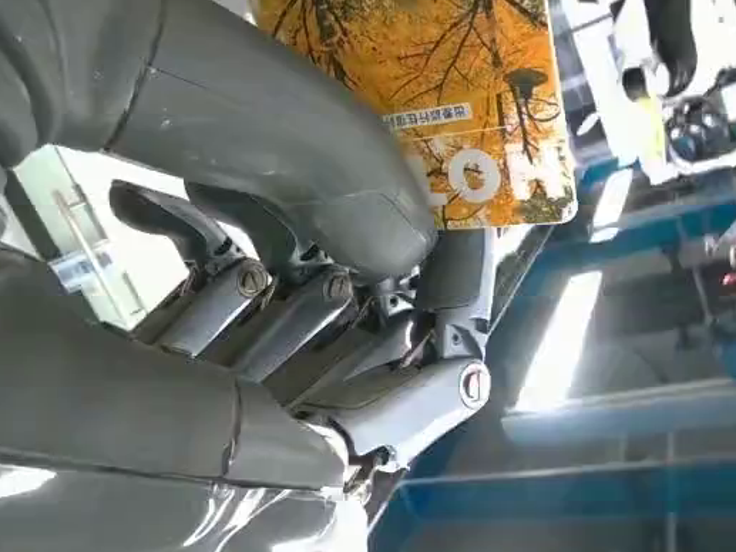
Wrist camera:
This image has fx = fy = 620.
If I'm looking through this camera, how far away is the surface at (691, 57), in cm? 156.9 cm.
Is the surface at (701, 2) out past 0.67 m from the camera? Yes.
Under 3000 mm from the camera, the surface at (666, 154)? Yes.
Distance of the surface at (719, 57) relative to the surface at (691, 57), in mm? 147 mm.
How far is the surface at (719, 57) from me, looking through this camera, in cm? 163.9 cm.
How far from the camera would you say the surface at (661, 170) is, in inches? 72.0 in.
